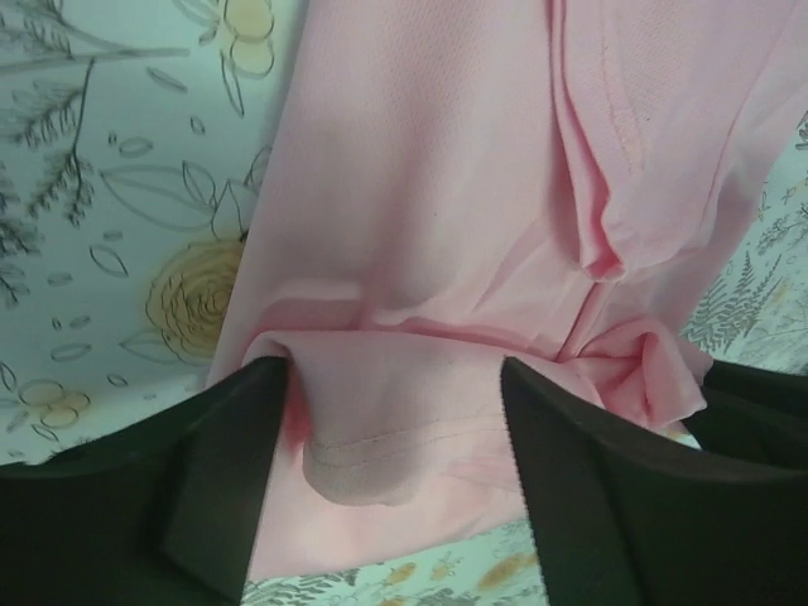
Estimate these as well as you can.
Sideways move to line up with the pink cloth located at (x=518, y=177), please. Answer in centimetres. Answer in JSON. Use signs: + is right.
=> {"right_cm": 4.0}
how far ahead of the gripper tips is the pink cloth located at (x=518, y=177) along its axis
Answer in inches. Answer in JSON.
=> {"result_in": 1.9}
